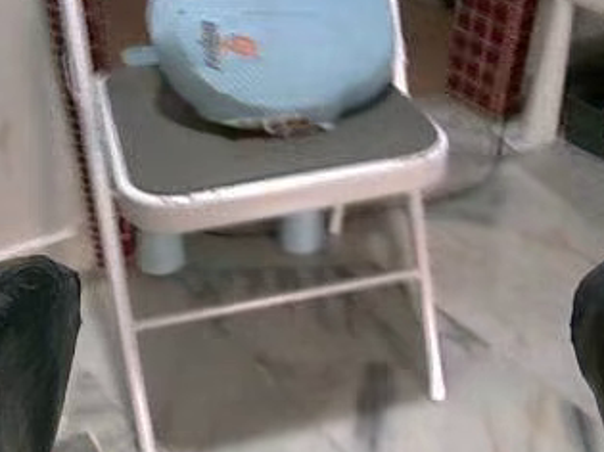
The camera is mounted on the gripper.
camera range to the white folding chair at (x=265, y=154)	86.3 centimetres
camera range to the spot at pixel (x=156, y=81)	100.9 centimetres
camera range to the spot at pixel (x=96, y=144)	94.4 centimetres
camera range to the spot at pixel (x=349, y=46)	90.4 centimetres
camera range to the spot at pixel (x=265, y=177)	83.2 centimetres
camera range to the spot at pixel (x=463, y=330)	123.2 centimetres
